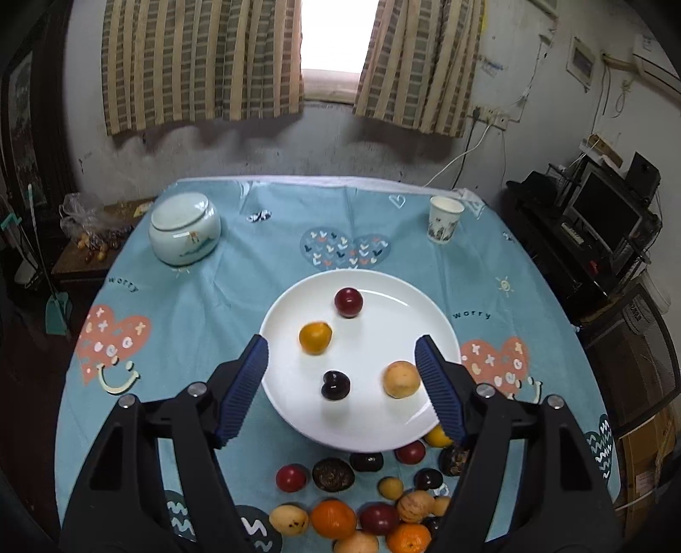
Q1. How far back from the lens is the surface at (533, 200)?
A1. About 96.0 cm

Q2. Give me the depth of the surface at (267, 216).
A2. About 49.4 cm

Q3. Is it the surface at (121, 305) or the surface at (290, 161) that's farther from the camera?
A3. The surface at (290, 161)

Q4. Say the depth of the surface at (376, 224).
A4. About 52.5 cm

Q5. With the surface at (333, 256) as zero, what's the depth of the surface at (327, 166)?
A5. About 62.0 cm

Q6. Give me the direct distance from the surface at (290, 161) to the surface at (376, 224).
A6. About 68.7 cm

